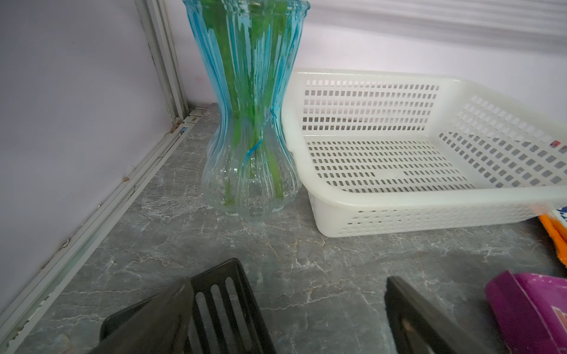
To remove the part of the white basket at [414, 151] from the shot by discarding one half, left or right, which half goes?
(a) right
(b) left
a
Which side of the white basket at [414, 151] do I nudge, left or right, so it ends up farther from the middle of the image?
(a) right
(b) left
b
